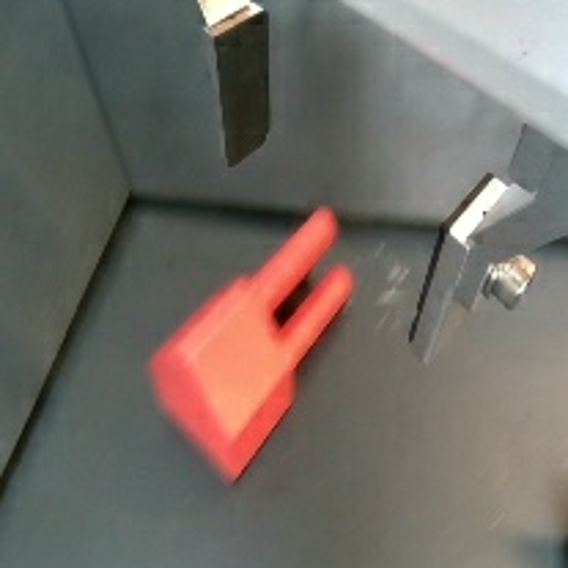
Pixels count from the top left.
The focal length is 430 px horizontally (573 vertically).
please estimate depth for the point at <500, 487>
Tell me briefly. It's 187mm away.
What's the camera depth reading for the point at <89, 443>? Tell me briefly. I'd say 211mm.
Identify whichever of the point at <561, 336> and the point at <473, 273> lies farther from the camera. Tell me briefly. The point at <561, 336> is the farther one.
From the camera's viewpoint, is the point at <267, 163> closer in than the point at <207, 456>? (yes/no) No.
Report the depth value at the point at <369, 300>. Tell me briefly. About 247mm from the camera.
Estimate the real-world distance between the point at <473, 273> and the point at <89, 443>. Tell me briefly. About 187mm, straight-line.
